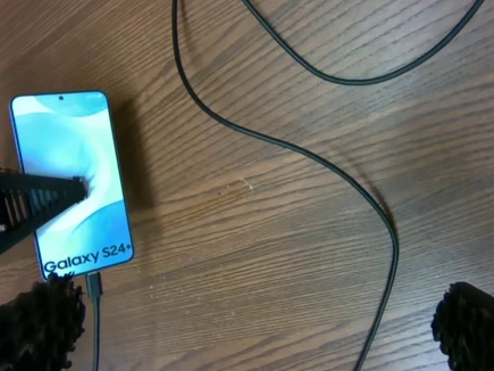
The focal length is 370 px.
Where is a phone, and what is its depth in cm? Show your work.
Pixel: (60, 121)
Opposite edges: (56, 94), (89, 270)
Apparent size = √((89 - 56)² + (270 - 94)²) = 179 px
Actual size ≈ 15.3 cm
Depth = focal length · actual size / apparent size = 370 · 15.3 / 179 = 31.6 cm
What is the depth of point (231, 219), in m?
0.35
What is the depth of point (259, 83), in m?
0.32
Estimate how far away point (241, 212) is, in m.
0.35
